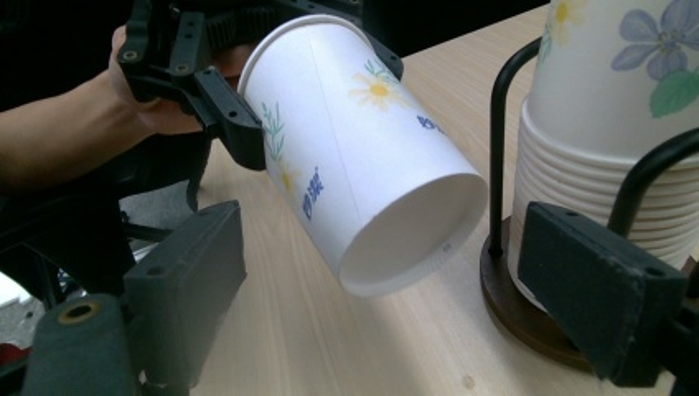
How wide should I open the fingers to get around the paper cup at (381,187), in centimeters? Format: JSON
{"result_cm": 5.1}
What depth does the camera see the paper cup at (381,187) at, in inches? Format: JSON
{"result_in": 3.6}
